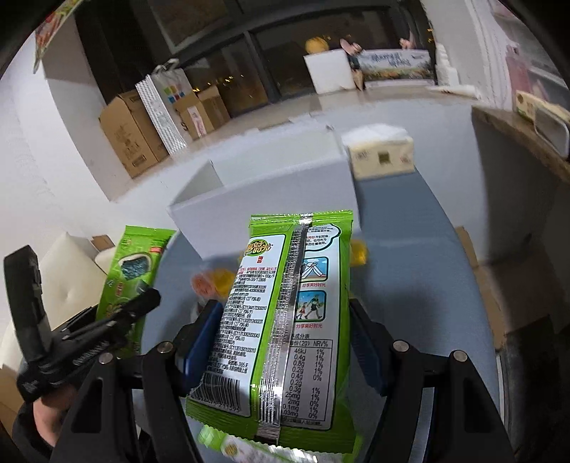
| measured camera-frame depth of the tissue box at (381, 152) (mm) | 357 |
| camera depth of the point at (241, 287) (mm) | 111 |
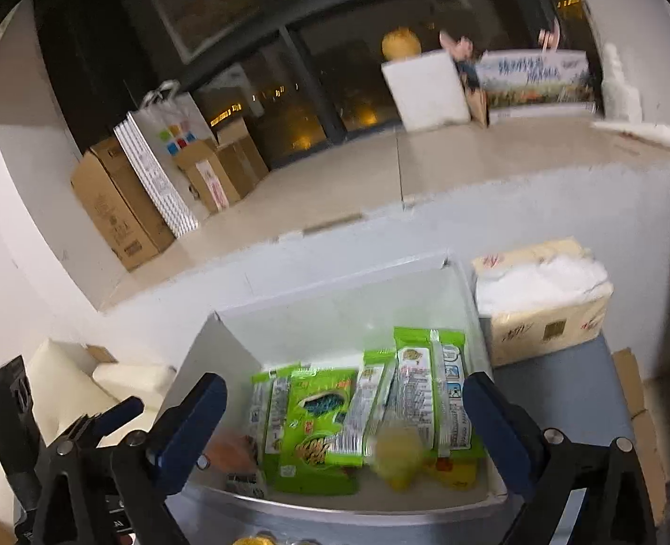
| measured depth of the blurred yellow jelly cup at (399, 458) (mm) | 190 |
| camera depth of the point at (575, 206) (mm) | 277 |
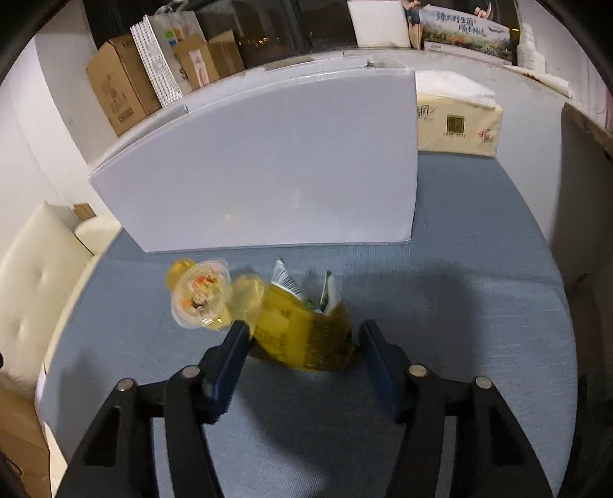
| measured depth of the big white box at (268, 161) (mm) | 127 |
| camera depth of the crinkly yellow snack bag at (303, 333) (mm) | 103 |
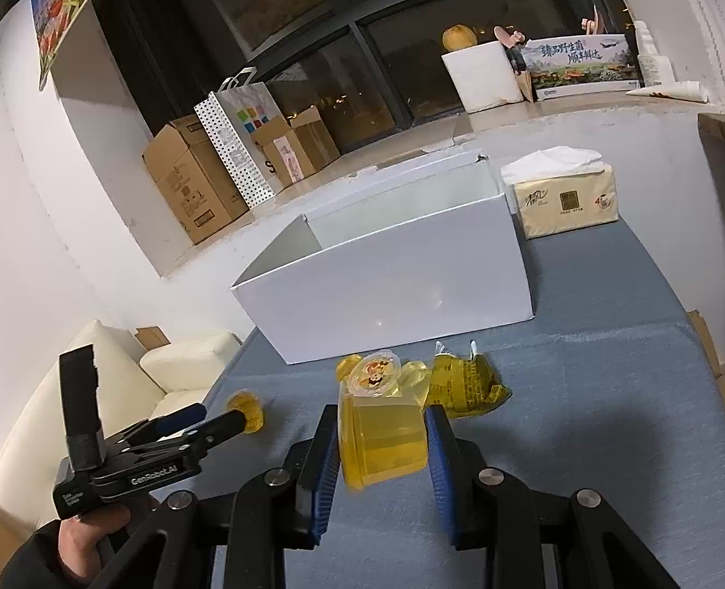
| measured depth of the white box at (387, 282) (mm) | 280 |
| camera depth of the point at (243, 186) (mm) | 931 |
